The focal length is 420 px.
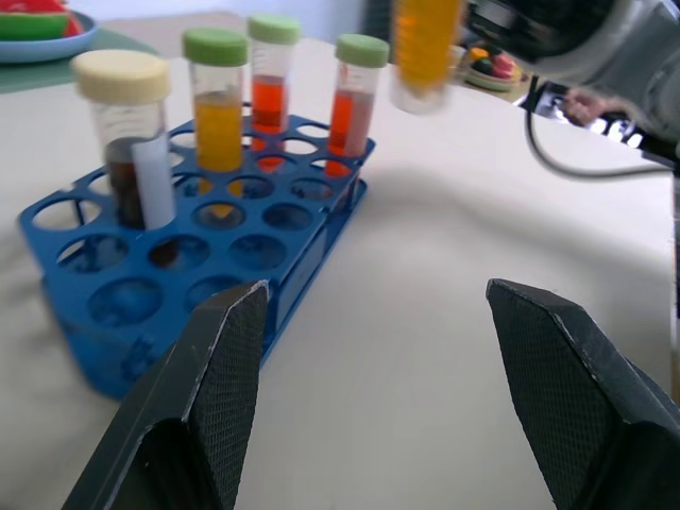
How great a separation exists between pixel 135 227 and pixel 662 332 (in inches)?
13.11

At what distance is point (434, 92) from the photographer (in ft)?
0.69

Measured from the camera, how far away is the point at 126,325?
0.534 ft

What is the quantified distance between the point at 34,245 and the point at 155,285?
61mm

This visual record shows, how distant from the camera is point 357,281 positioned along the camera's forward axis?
27.0 cm

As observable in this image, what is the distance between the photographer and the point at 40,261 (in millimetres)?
181

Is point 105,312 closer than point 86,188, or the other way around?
point 105,312

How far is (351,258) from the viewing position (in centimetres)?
28.7

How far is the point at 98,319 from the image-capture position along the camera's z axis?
16.4 cm

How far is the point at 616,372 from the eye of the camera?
0.209ft

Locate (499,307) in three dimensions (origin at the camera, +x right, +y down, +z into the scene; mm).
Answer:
(37, 12, 99)

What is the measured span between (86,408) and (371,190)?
0.26m

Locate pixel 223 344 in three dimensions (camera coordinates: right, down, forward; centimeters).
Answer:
(-2.0, 1.5, 7.2)

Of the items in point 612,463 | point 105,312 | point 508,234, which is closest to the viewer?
point 612,463

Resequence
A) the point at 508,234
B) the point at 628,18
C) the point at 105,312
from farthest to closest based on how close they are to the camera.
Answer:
the point at 508,234, the point at 628,18, the point at 105,312

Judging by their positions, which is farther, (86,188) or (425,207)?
(425,207)

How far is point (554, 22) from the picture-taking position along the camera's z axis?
0.21 meters

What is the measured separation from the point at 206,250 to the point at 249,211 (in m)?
0.04

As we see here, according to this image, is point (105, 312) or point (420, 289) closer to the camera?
point (105, 312)

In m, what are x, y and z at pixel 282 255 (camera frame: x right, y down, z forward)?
(-0.030, 0.000, 0.212)

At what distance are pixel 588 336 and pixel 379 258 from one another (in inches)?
8.77

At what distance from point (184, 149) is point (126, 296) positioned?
132mm

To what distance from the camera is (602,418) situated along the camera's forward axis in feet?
0.20
